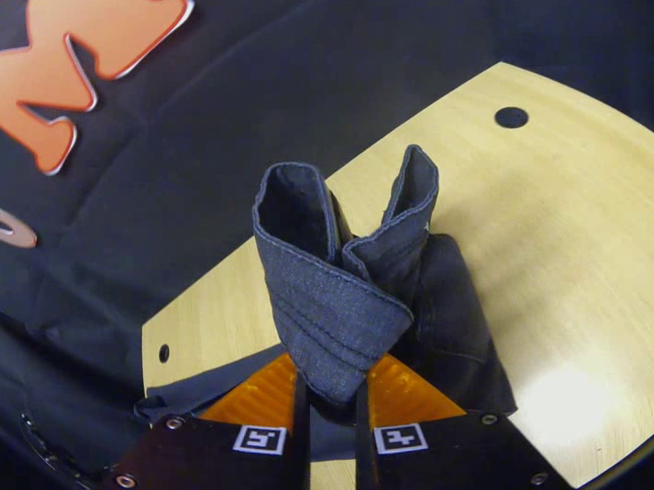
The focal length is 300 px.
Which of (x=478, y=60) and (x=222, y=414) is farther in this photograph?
(x=478, y=60)

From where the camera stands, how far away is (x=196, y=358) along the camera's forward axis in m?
0.49

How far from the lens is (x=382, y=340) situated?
106 millimetres

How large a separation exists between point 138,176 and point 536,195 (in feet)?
1.79

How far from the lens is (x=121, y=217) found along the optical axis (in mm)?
415

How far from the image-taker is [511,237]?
27.5 cm

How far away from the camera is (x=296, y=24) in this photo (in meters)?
0.27

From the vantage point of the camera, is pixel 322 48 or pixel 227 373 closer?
pixel 322 48

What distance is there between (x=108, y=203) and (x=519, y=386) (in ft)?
2.03

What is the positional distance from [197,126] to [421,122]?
35.9cm

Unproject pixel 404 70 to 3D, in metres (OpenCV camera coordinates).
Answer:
(0.122, -0.307, 0.366)

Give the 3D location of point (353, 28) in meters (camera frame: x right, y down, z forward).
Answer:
(0.037, -0.330, 0.290)

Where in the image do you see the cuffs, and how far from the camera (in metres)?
(333, 291), 0.101 metres

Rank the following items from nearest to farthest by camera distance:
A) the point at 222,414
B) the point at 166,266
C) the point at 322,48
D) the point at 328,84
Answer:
the point at 222,414, the point at 322,48, the point at 328,84, the point at 166,266

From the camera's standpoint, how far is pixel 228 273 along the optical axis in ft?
1.79

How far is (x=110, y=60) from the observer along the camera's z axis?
0.21 metres

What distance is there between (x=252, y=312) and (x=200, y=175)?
0.862ft

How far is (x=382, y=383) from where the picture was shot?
10.5 cm
